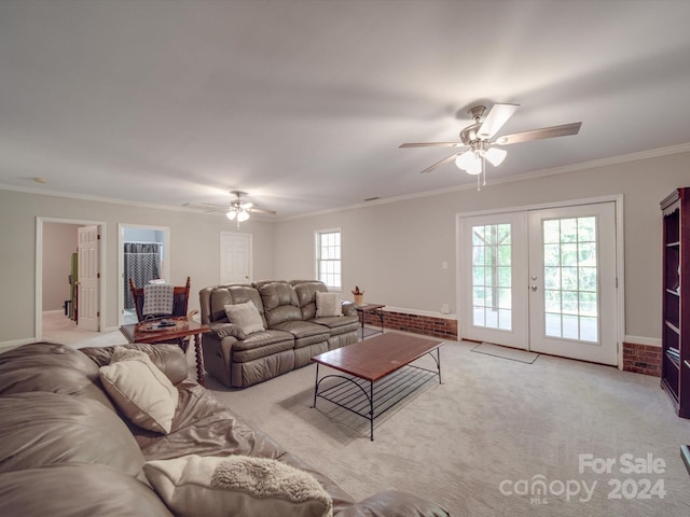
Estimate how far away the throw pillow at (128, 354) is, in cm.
178.5
